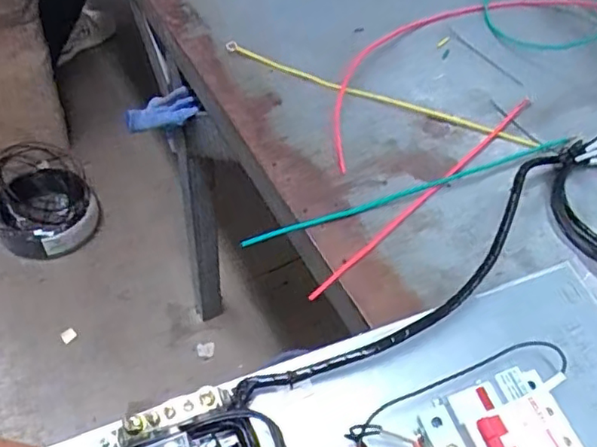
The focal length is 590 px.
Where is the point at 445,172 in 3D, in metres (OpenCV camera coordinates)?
(0.135, -0.047, 0.542)

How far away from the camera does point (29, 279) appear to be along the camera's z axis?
3.716ft

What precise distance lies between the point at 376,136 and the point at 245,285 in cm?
58.7

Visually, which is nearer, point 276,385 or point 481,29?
point 276,385

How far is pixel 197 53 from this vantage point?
0.636m

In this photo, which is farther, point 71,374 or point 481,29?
point 71,374

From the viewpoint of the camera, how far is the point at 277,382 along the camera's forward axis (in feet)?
1.293

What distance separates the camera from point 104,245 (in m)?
1.170

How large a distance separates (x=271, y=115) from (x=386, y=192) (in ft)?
0.445

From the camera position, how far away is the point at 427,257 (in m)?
0.482

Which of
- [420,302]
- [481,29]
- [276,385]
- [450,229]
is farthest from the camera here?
[481,29]

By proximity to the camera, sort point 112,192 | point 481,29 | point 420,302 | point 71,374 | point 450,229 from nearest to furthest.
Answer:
point 420,302
point 450,229
point 481,29
point 71,374
point 112,192

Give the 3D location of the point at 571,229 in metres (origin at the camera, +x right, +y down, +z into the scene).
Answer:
(0.237, 0.005, 0.513)

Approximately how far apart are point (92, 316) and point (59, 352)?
0.084m

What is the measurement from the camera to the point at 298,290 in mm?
1116

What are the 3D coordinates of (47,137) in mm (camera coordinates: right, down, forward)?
(-535, -184, 1261)

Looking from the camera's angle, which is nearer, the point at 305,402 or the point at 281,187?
the point at 305,402

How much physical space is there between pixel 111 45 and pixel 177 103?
0.933 m

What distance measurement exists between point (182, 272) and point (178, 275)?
10 mm

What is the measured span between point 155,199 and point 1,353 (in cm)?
46.0

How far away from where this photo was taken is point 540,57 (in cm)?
67.3

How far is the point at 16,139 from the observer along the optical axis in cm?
123.9

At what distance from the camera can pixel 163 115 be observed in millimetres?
675
